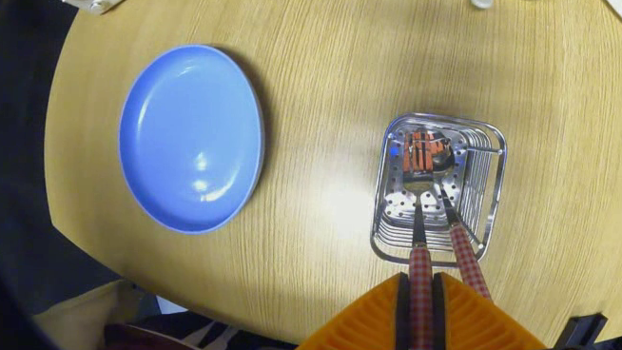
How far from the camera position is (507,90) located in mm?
227

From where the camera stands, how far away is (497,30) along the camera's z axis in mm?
222

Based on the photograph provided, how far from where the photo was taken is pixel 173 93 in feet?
1.05

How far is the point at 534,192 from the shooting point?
227 millimetres

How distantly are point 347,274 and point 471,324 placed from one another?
0.689 ft

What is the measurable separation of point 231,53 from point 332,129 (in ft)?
0.49

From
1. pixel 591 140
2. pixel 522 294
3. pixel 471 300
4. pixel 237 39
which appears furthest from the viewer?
pixel 237 39

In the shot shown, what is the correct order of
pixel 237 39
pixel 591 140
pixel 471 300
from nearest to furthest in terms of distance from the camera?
pixel 471 300, pixel 591 140, pixel 237 39

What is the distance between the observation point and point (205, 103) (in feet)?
1.01

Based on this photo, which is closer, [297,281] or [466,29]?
[466,29]

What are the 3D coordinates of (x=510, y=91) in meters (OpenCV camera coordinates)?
(0.173, -0.086, 0.226)

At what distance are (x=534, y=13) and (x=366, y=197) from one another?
26.9 cm

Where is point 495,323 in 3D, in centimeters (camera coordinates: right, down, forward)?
(5.7, 6.2, 8.3)

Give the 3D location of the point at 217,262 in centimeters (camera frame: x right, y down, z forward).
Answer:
(-11.3, 11.1, 33.4)

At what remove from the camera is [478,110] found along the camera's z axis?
0.24 m

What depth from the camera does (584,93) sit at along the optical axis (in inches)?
7.89

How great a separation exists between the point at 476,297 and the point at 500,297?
20.3 centimetres

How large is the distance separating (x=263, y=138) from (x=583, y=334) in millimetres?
424

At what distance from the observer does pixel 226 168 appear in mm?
308

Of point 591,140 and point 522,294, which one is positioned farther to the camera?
point 522,294

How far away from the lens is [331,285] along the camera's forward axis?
0.30 m

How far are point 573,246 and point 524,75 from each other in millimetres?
205

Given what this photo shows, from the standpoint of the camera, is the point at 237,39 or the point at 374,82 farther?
the point at 237,39
